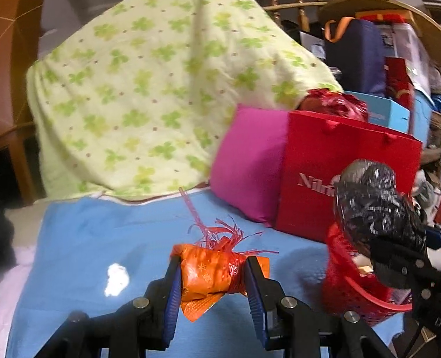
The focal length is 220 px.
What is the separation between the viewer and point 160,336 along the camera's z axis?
0.185 ft

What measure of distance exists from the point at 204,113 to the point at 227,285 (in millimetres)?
971

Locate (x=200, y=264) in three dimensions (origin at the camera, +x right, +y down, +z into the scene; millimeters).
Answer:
(-11, 46, 110)

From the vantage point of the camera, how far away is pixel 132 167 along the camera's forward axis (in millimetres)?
925

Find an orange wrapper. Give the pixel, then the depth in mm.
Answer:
[209,275], 105 mm

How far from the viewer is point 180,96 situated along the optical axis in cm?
103.8

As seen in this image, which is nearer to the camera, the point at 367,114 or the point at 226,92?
the point at 367,114

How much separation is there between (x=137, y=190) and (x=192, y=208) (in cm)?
29.4

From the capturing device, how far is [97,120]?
2.953 feet

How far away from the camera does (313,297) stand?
1.172ft

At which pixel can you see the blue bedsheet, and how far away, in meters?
(79,233), 0.576 meters

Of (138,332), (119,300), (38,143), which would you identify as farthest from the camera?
(38,143)

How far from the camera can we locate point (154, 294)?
0.267 feet

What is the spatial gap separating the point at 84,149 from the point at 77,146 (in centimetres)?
3.8

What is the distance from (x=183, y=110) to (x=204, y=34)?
41.1 centimetres

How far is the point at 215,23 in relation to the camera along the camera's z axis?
841 millimetres

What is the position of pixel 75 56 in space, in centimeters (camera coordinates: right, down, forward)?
(-73.4, -67.8, 79.4)

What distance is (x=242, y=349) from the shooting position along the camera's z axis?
0.873ft
